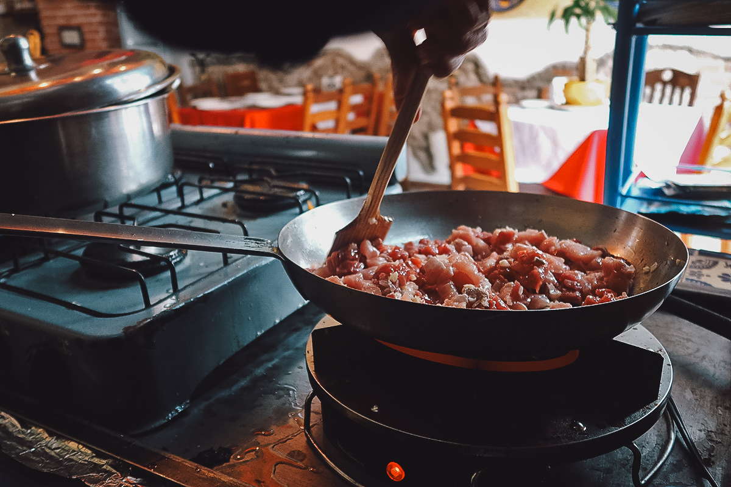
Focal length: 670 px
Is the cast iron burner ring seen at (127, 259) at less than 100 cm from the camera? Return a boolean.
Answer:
true
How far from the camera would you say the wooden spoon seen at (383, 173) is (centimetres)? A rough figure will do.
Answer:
66
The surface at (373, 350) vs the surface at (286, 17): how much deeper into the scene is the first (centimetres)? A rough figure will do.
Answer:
19
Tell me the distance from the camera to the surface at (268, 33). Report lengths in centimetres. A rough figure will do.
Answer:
43
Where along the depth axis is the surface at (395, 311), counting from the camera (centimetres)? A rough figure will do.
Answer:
55
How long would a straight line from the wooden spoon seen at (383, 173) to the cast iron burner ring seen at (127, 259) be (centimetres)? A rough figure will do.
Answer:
28
